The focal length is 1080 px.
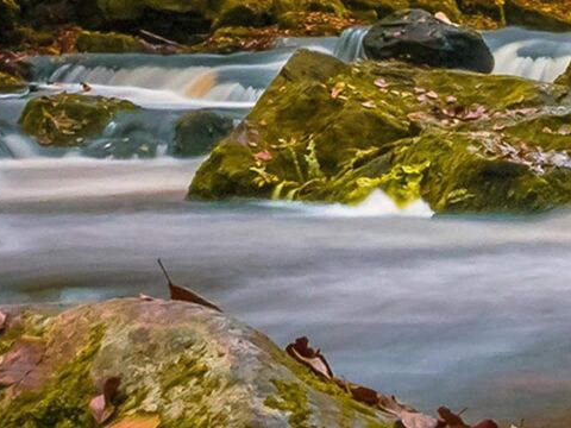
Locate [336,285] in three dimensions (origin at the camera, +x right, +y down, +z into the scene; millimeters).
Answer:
(242, 344, 5144)

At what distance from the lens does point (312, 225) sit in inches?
260

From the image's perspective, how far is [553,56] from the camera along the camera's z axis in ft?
46.0

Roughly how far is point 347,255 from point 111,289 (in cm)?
136

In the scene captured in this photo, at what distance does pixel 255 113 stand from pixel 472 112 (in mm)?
1651

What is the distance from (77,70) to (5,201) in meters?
7.81

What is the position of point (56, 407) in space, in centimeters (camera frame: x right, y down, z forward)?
(-47, 40, 223)

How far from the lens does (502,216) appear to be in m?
6.48

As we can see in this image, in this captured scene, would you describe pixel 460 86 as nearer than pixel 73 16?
Yes

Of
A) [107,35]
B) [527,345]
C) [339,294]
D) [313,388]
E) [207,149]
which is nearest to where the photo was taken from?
[313,388]

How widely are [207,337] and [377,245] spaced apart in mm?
3993

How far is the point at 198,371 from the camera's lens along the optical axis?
2.07 meters

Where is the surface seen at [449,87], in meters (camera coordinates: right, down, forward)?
(1.33, -1.03, 8.72)

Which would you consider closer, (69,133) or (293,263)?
(293,263)

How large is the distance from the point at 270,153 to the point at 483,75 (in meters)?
2.21

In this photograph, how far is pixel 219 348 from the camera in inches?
82.4

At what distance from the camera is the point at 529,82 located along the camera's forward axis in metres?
8.36

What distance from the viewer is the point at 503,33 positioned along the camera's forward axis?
1543 cm

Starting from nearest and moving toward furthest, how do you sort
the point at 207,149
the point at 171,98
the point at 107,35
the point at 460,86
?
the point at 460,86
the point at 207,149
the point at 171,98
the point at 107,35

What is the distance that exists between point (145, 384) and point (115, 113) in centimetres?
954

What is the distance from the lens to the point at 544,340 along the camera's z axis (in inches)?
166

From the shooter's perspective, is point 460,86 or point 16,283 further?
point 460,86

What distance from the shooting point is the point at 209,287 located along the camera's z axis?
525 centimetres
